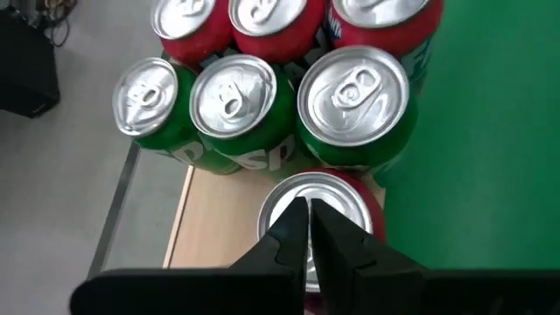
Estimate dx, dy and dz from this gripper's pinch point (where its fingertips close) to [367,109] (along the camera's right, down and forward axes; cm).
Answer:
(2.9, -4.2, 1.9)

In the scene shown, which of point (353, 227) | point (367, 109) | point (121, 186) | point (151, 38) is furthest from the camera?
point (151, 38)

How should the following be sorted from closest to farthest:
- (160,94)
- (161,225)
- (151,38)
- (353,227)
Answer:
(353,227) → (160,94) → (161,225) → (151,38)

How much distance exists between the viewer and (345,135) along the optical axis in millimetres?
129

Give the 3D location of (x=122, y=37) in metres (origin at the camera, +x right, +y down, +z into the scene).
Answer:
(-1.016, -0.778, 1.778)

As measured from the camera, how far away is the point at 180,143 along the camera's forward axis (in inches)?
7.21

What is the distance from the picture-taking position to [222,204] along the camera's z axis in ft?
0.927

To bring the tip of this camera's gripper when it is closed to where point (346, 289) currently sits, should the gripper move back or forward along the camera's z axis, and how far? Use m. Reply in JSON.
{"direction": "back", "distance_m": 0.046}

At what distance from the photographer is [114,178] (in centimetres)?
148.9

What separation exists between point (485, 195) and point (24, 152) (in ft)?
7.939

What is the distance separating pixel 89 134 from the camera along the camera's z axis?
5.395 feet

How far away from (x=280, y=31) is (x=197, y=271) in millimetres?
150

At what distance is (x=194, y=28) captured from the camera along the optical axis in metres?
0.177

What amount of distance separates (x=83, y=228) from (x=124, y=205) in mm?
284

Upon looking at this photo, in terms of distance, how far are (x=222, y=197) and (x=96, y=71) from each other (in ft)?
6.421

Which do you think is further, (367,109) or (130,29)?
(130,29)

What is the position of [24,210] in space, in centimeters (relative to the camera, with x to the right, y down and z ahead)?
(-152.5, 29.8, 166.2)

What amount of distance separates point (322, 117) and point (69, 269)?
1.794m

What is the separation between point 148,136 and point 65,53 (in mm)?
2381

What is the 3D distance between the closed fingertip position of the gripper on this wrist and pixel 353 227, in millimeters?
33

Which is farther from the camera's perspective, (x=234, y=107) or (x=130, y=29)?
(x=130, y=29)

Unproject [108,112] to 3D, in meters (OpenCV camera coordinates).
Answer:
(-1.016, -0.278, 1.638)

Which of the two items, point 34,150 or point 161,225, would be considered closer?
point 161,225

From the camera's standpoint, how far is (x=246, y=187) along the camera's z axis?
27.8 cm

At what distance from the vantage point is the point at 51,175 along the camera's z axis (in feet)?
5.457

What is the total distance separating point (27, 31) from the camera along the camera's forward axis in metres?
1.894

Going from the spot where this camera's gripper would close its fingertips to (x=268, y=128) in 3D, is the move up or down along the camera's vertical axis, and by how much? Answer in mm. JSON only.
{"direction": "up", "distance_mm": 36}
